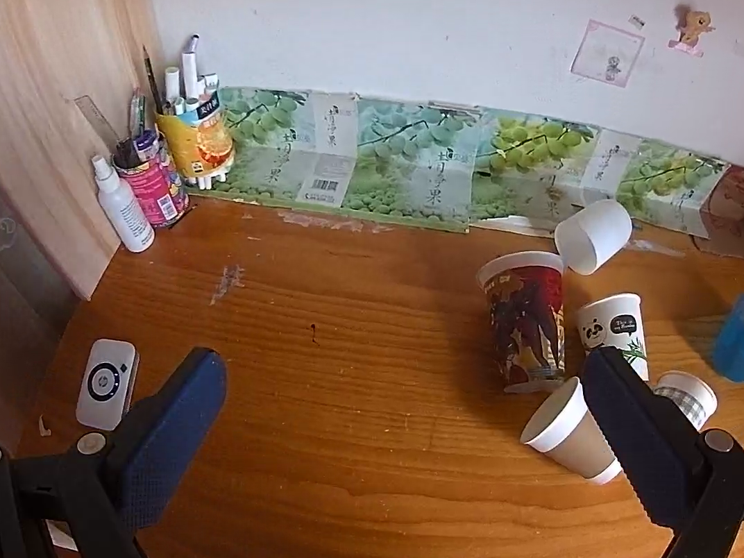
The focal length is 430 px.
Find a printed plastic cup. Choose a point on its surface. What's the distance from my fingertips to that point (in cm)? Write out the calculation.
Where the fingertips would meet: pixel (399, 339), depth ≈ 13.1 cm
Printed plastic cup: pixel (520, 285), depth ≈ 36.4 cm
Ahead = object depth - fingertip depth = 36.4 - 13.1 = 23.3 cm
Right of the fingertips ≈ 10.6 cm
Down from the fingertips ≈ 1.6 cm
Total distance = √(ahead² + right² + down²) = √(23.3² + 10.6² + 1.6²) = 25.6 cm
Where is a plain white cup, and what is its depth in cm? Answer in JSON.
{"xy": [597, 232], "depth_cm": 43.6}
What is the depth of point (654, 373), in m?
0.38
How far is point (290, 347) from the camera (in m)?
0.39
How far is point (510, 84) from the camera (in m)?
0.46
